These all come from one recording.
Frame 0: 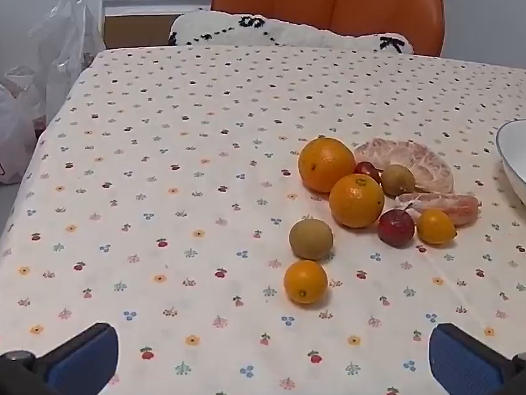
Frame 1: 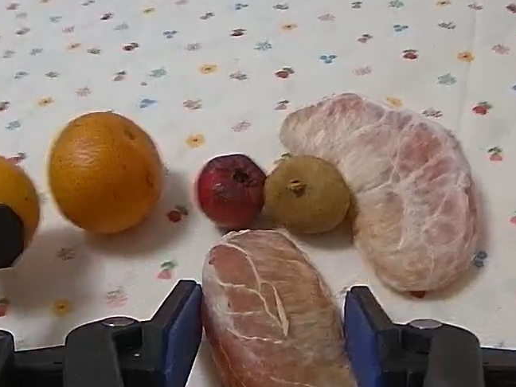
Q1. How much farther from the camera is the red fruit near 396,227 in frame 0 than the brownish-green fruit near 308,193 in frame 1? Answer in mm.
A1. 133

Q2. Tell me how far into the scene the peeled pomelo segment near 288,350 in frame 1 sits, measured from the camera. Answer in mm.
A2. 122

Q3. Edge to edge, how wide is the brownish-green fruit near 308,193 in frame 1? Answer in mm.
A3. 28

